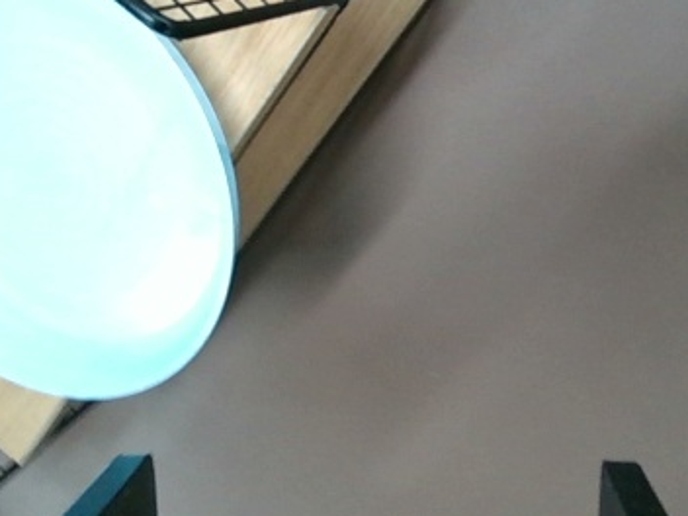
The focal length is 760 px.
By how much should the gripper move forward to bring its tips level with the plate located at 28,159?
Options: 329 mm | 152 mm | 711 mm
152 mm
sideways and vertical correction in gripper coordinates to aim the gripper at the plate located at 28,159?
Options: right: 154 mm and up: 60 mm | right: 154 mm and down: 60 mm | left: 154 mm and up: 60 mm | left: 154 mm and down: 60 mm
left: 154 mm and up: 60 mm
